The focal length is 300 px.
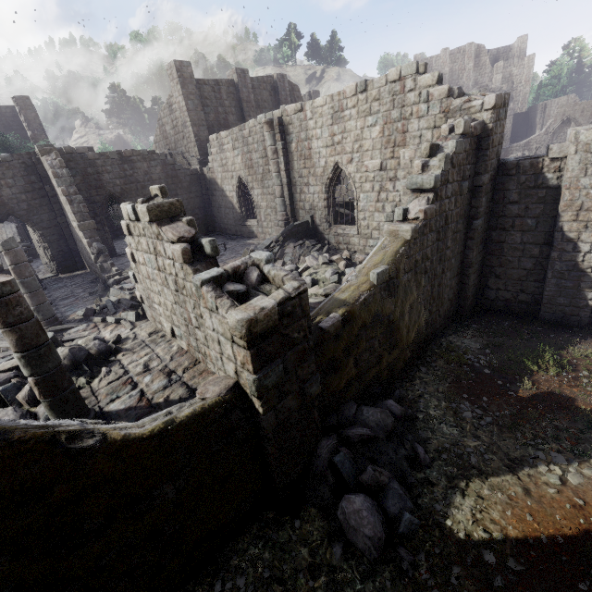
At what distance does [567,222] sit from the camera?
9.52 metres

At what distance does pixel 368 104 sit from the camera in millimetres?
11688

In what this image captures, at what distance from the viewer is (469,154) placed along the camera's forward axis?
360 inches

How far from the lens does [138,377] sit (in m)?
7.46

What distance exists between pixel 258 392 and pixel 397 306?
5.03m

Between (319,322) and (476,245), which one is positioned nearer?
(319,322)

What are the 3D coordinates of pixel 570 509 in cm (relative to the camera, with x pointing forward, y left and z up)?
(536, -497, -386)

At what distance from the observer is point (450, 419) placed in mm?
7484

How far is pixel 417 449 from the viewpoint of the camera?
6602 millimetres

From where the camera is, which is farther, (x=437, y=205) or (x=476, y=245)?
(x=476, y=245)

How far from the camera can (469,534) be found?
5207 millimetres

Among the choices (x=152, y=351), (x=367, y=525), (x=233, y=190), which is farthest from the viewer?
(x=233, y=190)

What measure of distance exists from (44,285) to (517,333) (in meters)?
23.1

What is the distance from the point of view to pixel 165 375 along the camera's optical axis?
290 inches

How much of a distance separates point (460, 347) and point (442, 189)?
530cm

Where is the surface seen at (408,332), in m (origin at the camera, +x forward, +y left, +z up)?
(8.89, -3.38, -1.10)

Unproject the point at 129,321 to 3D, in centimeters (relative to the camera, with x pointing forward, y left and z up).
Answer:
(1048, 591, -90)

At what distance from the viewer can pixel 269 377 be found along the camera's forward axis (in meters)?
4.76

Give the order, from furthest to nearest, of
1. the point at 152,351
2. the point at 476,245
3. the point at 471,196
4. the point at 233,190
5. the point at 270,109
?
the point at 270,109 → the point at 233,190 → the point at 476,245 → the point at 471,196 → the point at 152,351

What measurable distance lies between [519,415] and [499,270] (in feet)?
20.5

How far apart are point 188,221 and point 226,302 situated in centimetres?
258

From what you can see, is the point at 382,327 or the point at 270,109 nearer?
the point at 382,327

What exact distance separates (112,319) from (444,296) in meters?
11.8
